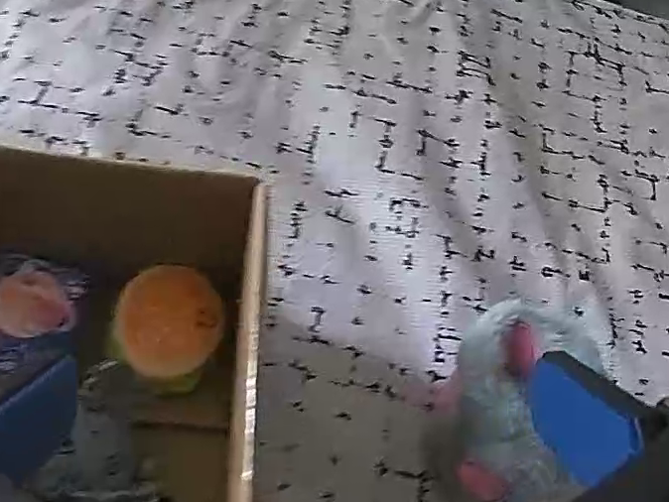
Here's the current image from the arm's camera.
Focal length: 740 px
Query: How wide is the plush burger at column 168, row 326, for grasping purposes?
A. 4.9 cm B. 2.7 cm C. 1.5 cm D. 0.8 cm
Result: A
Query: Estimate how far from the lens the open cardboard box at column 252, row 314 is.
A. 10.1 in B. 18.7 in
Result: A
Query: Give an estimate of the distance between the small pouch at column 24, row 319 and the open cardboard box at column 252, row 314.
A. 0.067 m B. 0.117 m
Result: B
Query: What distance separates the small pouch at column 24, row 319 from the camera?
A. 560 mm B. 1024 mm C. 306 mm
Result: C
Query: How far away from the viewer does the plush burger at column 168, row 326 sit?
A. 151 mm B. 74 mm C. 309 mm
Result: C
